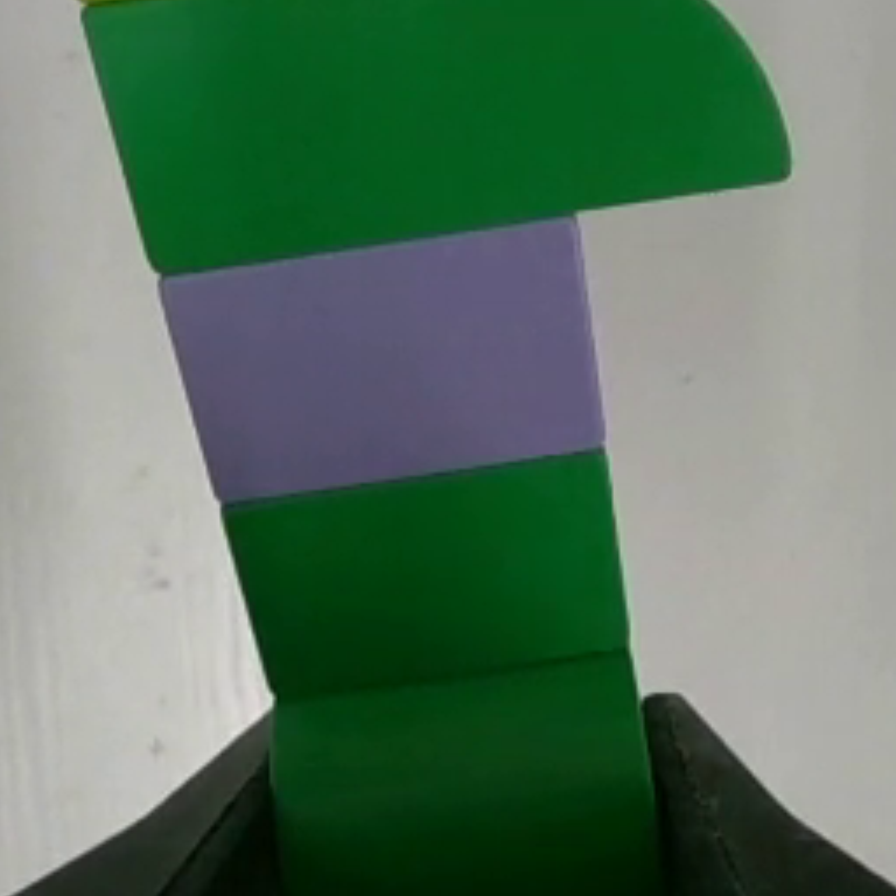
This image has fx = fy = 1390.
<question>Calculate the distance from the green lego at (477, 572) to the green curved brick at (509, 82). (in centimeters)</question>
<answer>Looks like 4.0 cm.</answer>
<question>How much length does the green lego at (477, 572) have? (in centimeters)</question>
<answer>Best guess, 3.2 cm.</answer>
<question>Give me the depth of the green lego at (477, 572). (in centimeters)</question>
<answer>Looks like 11.7 cm.</answer>
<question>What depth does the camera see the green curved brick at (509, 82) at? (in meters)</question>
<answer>Roughly 0.100 m.</answer>
